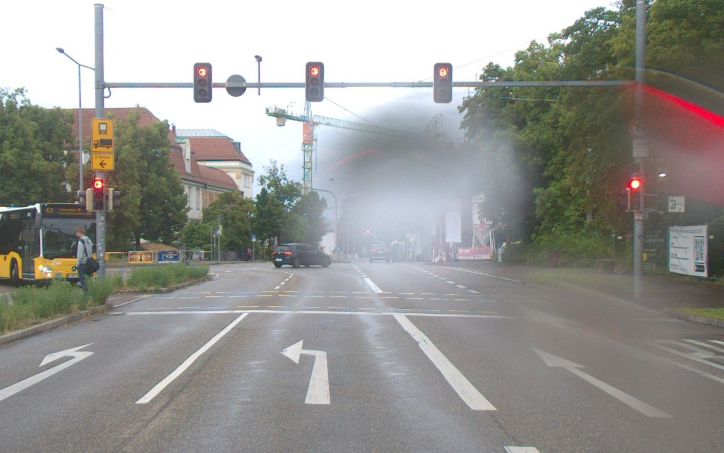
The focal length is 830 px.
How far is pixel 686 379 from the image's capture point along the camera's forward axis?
10131 millimetres

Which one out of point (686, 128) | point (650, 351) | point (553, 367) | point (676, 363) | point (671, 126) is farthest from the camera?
point (671, 126)

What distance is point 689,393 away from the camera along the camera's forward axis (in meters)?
9.10

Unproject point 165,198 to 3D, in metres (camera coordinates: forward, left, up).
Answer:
(75.62, 18.04, 2.48)

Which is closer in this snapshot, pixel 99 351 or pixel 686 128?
pixel 99 351

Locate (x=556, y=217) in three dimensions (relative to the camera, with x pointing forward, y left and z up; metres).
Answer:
(51.08, -11.81, 0.53)

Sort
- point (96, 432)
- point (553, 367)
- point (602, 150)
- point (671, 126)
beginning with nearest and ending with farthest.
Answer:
point (96, 432) → point (553, 367) → point (671, 126) → point (602, 150)

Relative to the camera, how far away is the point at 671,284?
28.8 metres

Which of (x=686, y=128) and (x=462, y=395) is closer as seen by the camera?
(x=462, y=395)

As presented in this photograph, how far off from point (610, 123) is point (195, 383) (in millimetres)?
24828

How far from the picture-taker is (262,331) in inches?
557

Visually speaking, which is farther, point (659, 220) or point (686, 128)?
point (659, 220)

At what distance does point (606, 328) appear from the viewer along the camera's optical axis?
1593 centimetres

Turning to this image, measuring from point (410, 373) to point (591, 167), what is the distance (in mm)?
23353

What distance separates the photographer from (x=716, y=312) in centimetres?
1796

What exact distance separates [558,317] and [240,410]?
11.7 meters

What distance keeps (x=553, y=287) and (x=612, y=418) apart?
22.3 m

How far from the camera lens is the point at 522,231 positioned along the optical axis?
60.6 meters

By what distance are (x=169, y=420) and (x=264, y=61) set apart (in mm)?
17290

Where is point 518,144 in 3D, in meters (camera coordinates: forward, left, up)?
(54.20, -10.07, 5.02)

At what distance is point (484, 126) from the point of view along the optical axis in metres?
61.3

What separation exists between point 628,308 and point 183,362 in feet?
46.0

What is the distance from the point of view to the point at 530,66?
56.0m
